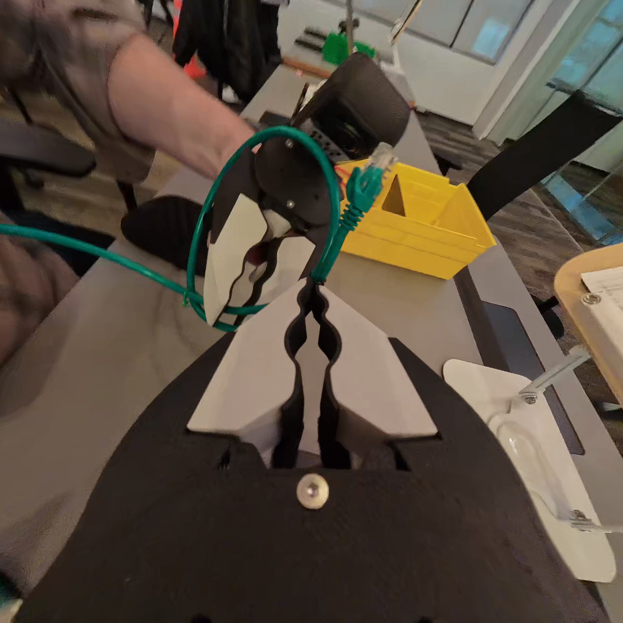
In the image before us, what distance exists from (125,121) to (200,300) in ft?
0.802

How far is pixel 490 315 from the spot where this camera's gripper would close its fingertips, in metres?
0.466

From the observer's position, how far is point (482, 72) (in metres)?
3.819

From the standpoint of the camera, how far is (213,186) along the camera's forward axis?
0.192 meters

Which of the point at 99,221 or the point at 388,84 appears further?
the point at 99,221

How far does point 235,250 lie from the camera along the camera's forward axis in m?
0.179

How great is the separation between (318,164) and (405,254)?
312 mm

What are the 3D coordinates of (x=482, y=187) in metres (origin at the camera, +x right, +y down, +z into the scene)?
(0.728, -0.526, 1.110)

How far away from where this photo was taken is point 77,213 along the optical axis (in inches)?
52.74

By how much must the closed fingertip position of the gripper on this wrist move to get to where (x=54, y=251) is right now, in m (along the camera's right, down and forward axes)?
(-0.357, -0.068, 0.210)

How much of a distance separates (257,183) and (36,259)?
340 millimetres

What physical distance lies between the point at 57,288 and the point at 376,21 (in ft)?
16.979

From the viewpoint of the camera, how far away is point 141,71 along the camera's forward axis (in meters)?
0.257

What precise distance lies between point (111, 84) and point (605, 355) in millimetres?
531

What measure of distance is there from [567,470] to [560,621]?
1.432 ft

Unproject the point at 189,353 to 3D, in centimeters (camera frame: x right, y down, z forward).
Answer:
(-14.2, 4.9, 30.4)

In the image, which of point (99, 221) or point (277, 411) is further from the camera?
point (99, 221)

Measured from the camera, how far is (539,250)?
2.344 m

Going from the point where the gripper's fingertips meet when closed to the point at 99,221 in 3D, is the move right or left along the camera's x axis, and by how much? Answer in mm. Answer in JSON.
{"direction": "left", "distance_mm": 1093}

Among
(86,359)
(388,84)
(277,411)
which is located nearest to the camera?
(277,411)

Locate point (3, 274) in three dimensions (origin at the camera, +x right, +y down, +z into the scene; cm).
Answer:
(-30.2, -3.6, 25.6)

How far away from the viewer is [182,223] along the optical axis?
1.317 ft

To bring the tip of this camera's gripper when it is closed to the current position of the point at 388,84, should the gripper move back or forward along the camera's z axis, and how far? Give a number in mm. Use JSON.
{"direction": "back", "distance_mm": 29}

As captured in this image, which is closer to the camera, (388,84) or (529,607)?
(529,607)

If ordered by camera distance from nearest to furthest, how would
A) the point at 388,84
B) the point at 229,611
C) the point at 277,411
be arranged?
the point at 229,611 → the point at 277,411 → the point at 388,84

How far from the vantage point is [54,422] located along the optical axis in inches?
9.33

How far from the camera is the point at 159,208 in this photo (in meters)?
0.407
